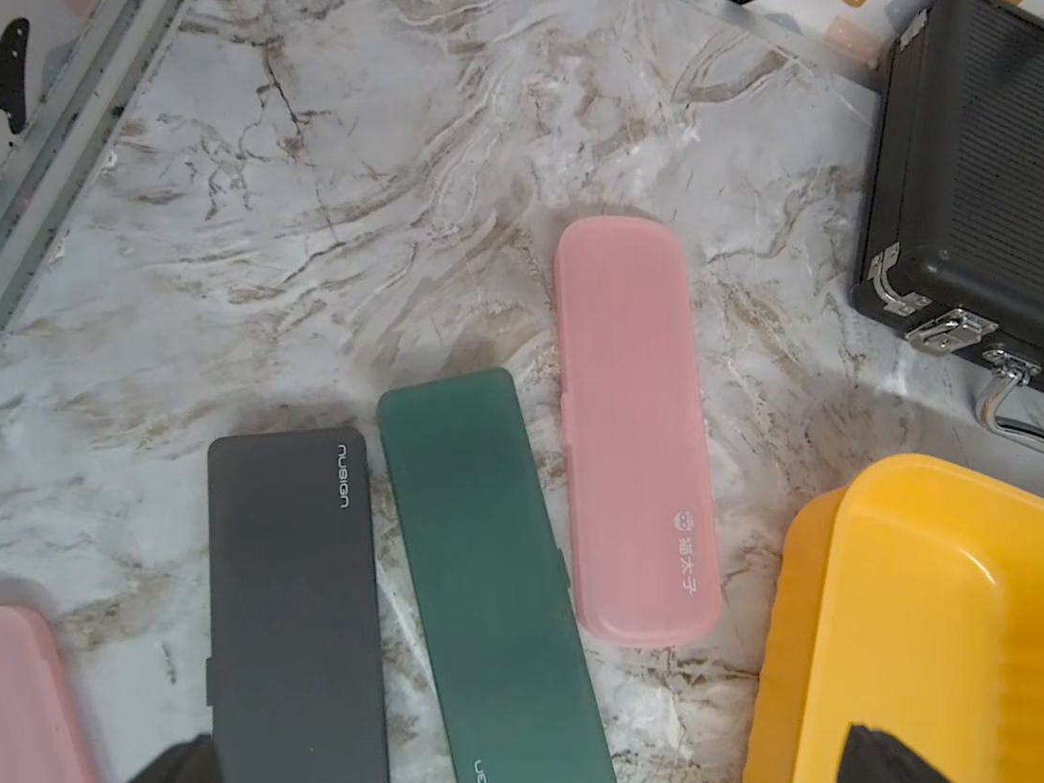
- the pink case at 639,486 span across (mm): 75
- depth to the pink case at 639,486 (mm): 333
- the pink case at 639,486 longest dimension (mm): 216
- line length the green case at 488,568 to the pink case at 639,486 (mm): 90
